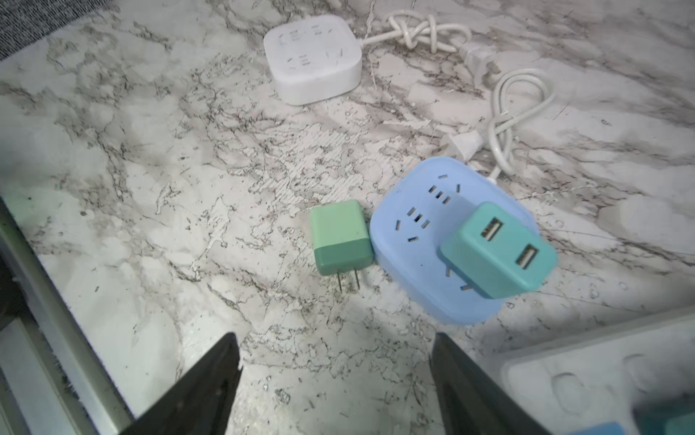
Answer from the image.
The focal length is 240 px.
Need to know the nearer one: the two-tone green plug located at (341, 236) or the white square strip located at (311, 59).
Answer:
That's the two-tone green plug.
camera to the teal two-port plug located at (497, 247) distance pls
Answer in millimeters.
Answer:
Roughly 118 mm.
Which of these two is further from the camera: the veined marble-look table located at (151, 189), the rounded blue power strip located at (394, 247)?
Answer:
The veined marble-look table is the farther one.
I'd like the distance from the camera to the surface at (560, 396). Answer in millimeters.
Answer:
The depth is 131 mm.
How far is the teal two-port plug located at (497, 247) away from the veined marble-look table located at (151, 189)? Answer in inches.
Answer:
About 11.4 in.
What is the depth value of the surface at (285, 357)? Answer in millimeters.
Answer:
About 172 mm.
